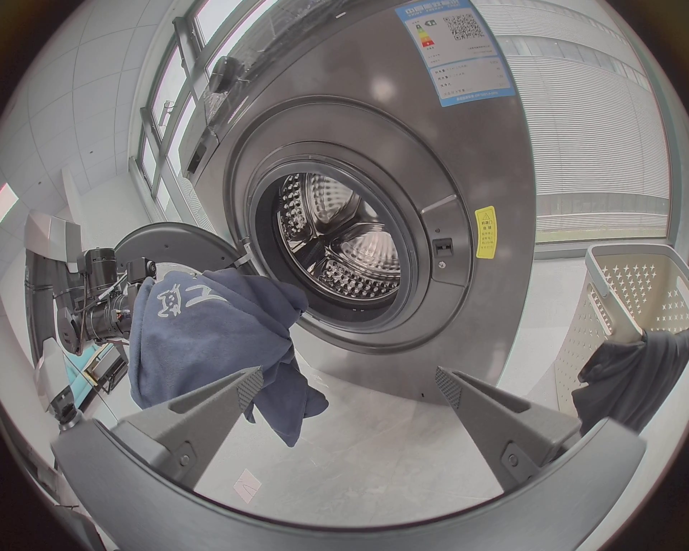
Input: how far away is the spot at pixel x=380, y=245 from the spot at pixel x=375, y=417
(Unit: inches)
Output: 19.8in
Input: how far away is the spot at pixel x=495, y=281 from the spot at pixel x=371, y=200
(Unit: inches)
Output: 6.5in
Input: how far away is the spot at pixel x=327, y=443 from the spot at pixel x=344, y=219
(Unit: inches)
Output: 26.3in
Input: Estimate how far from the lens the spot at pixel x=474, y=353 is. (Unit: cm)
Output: 24.8cm
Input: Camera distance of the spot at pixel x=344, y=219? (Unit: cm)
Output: 57.0cm
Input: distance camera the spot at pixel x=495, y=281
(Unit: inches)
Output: 6.8in
